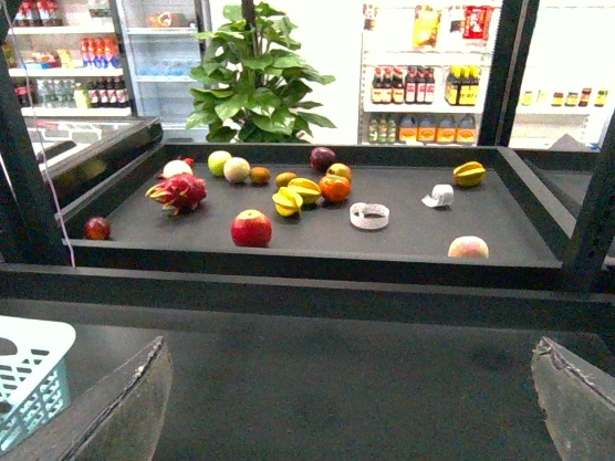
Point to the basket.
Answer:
(8,365)

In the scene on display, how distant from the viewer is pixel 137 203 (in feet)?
4.046

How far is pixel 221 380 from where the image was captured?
25.84 inches

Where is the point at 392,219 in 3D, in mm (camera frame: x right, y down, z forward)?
(213, -27, 1116)

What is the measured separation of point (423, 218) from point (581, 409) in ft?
3.510

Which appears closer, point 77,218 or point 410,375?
point 410,375

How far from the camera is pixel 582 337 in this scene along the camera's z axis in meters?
0.720

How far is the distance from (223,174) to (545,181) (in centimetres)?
96.5

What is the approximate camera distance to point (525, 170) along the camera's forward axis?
1.237 m

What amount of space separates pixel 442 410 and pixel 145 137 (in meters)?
1.283

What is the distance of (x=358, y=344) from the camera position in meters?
0.720

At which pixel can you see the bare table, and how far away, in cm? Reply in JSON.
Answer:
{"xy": [348, 388], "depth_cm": 64.0}

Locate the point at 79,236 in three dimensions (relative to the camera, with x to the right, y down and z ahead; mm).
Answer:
(-547, 14, 1046)

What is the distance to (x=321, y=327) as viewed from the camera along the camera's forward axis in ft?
2.488

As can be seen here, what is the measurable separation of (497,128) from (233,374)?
5.129ft

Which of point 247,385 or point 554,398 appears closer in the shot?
point 554,398

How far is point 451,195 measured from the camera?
1166 mm

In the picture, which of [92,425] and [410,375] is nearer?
[92,425]

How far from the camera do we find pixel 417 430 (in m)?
0.578
